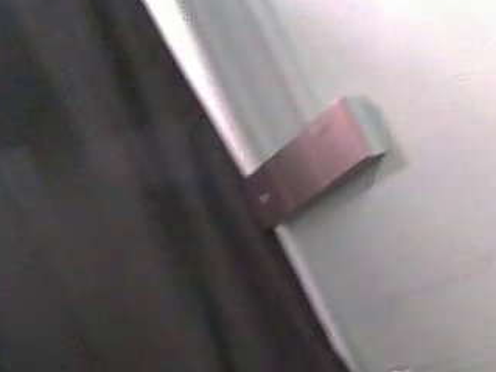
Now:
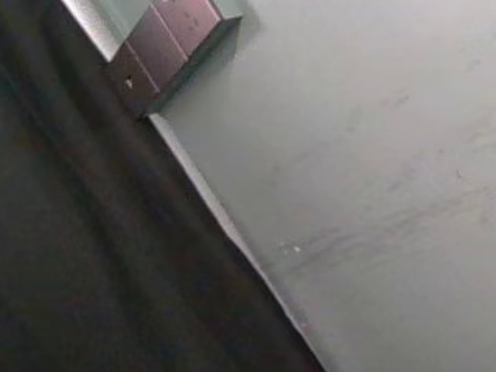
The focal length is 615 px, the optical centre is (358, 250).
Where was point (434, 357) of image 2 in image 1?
out of view
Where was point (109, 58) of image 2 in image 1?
[247, 174]
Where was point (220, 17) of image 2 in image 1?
[367, 152]
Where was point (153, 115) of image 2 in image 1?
[279, 228]
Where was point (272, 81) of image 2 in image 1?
[407, 214]
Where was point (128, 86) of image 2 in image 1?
[261, 201]
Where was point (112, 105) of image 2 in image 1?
[244, 214]
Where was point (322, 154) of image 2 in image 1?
[448, 288]
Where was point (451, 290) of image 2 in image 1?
out of view
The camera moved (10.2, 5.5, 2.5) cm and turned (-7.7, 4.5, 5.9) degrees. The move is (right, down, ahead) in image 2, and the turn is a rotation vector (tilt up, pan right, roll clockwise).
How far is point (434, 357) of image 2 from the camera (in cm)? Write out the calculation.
Same point in image 1: out of view, so can't triangulate
Depth by eye: about 85.4 cm
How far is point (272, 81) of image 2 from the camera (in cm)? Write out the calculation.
Same point in image 1: (407, 214)
Lens distortion: small
Corrected for the turn = (407, 214) rotated by (7.7, -4.5, -5.9) degrees = (351, 128)
Parallax in x = 351 - 272 = 79 px
Pixels from centre = 351 - 358 = -7 px
Depth = (focal length * move right - pixels from centre * move ahead) / parallax = (615 * 10.2 - (-7) * 2.5) / 79 = (6273 - (-17.5)) / 79 = 6290.5 / 79 = 79.6 cm
